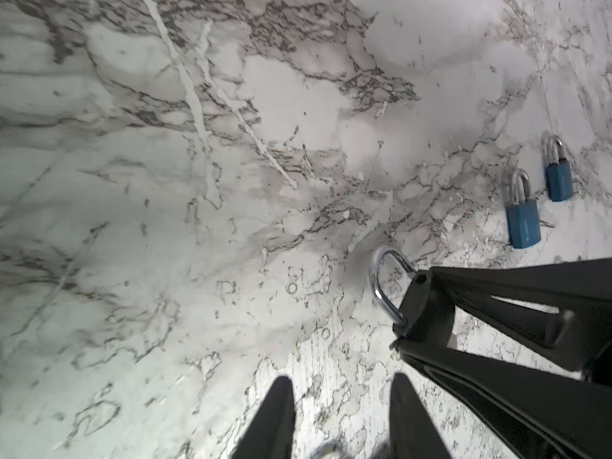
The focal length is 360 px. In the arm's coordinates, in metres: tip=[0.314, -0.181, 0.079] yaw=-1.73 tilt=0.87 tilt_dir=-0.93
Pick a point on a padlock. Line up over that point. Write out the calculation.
Padlock: at (521, 210)
Where the gripper would land: (224, 336)
Gap right in the image: about 0.248 m
Gap up in the image: about 0.058 m
Image right, in the arm's axes = (cos(yaw), sin(yaw)) = (cos(-1.73), sin(-1.73)) = (-0.159, -0.987)
Image up, in the arm's axes = (-sin(yaw), cos(yaw)) = (0.987, -0.159)
Move = gap right * image right + gap up * image up = 0.248 * (-0.159, -0.987) + 0.058 * (0.987, -0.159) = (0.018, -0.254) m
New position = tip + move = (0.314, -0.181) + (0.018, -0.254) = (0.332, -0.435) m
Distance to move = sqrt(0.018^2 + (-0.254)^2) = 0.255 m
Lined up already (within 0.02 m)? 0.255 >= 0.02, so no
